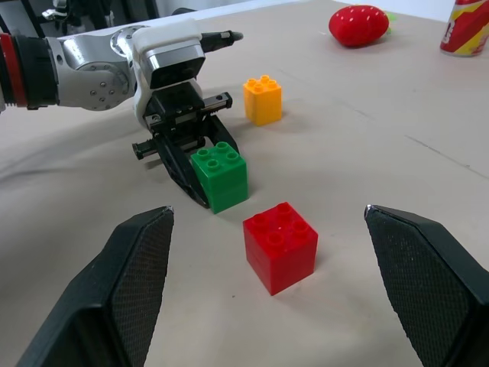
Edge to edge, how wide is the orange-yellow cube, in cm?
~4.0 cm
